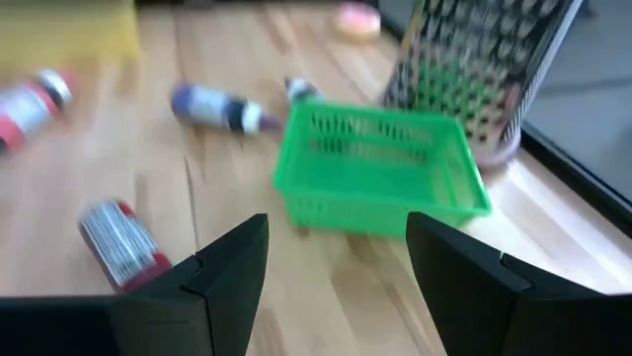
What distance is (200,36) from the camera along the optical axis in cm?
51.5

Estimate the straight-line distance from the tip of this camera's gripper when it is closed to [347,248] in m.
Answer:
0.154

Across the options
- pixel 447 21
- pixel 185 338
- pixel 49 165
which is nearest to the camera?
pixel 185 338

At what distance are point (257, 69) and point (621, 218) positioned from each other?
442 mm

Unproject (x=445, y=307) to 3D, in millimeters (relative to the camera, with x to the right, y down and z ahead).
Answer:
(33, 34, 82)

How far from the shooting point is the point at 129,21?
411mm

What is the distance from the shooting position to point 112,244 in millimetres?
207

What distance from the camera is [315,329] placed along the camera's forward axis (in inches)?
8.33

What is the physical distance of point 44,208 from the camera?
0.261 metres

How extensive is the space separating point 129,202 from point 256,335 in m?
0.159

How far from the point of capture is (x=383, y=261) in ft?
0.824

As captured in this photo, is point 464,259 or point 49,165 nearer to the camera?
point 464,259

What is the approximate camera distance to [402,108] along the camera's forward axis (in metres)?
0.335

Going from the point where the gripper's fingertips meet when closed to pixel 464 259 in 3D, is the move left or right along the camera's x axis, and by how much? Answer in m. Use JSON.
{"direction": "right", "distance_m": 0.023}

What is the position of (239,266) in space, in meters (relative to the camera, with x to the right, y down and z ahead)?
(-0.018, 0.021, 0.076)

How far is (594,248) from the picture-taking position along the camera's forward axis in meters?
0.274

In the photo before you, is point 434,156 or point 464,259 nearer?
point 464,259

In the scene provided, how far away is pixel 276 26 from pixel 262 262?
55.8 centimetres

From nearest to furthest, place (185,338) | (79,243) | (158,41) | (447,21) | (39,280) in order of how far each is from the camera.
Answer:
1. (185,338)
2. (39,280)
3. (79,243)
4. (447,21)
5. (158,41)

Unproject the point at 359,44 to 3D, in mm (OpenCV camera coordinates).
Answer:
(75, -221, 539)

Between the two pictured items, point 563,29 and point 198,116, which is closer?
point 563,29

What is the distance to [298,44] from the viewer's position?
1.702 ft

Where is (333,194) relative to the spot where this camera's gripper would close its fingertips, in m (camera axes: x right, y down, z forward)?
(0.002, -0.005, 0.118)

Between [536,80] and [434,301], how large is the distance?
26.6cm

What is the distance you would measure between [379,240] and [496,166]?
15.6 centimetres

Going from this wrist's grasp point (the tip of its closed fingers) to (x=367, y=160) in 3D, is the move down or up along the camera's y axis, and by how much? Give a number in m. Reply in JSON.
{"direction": "up", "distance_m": 0.034}

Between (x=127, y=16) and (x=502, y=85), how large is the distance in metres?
0.443
